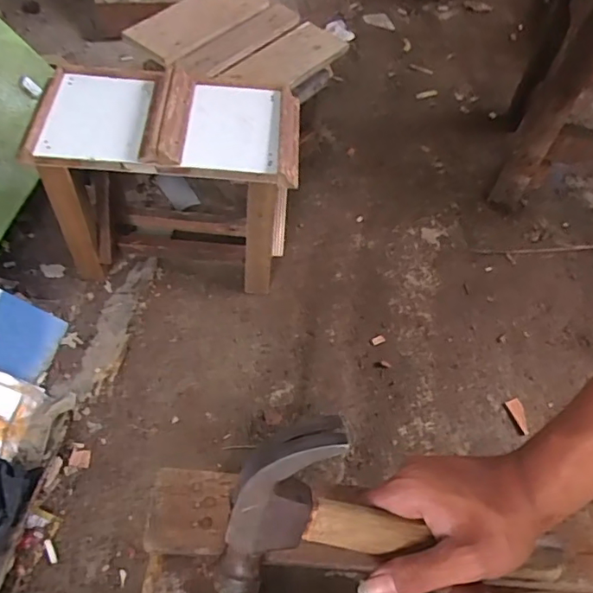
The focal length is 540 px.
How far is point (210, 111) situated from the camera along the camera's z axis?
776 mm

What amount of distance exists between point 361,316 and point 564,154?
0.496 m

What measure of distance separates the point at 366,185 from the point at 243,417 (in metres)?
0.571

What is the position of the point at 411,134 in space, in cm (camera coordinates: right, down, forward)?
(26.8, -37.6, 124.2)

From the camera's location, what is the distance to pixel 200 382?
0.885 metres

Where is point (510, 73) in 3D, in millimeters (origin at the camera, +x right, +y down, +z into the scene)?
(535, -559, 1339)

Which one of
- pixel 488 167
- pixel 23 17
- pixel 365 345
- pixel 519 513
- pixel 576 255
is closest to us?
pixel 519 513

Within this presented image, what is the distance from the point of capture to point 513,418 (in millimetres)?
883

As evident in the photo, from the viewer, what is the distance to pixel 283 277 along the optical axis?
3.320 ft

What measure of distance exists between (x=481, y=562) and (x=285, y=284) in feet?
2.389

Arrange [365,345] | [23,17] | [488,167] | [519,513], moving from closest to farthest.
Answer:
1. [519,513]
2. [365,345]
3. [488,167]
4. [23,17]

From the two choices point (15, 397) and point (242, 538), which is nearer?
point (242, 538)

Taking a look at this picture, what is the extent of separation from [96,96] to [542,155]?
0.790m

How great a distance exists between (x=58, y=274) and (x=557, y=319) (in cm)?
92.4

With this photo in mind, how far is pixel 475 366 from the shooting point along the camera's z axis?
0.931m

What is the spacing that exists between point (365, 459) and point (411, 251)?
423 mm

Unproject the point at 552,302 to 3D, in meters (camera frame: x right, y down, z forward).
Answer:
(0.486, 0.011, 1.016)

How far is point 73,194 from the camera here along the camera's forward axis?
2.589 ft

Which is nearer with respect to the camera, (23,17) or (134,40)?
(134,40)

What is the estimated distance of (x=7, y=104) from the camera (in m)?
0.964

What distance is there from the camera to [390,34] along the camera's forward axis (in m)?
1.470

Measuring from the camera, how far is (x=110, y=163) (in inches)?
28.76

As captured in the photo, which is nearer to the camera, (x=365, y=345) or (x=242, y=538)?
(x=242, y=538)
